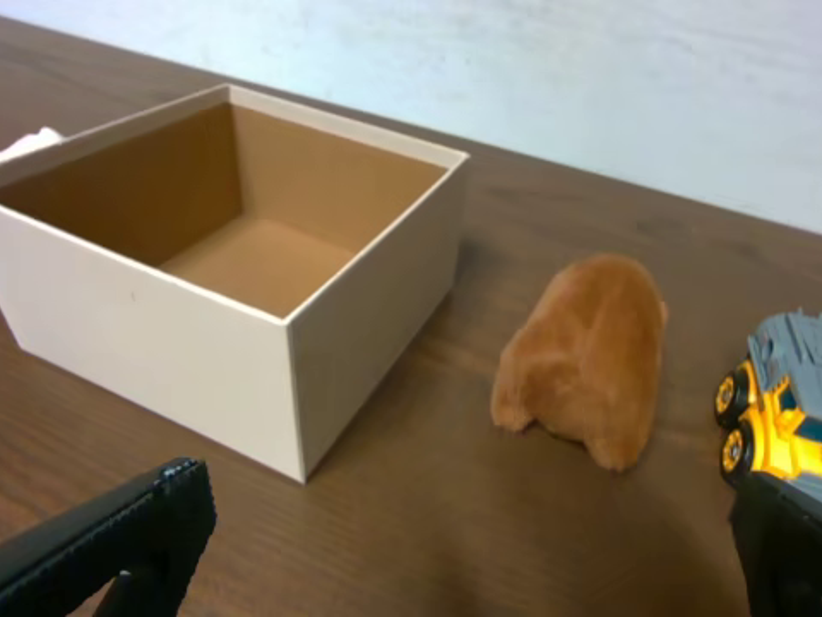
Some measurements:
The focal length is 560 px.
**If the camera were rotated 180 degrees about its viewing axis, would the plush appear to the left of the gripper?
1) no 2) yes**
2

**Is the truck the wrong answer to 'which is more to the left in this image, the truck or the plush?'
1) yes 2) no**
1

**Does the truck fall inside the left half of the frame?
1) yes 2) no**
2

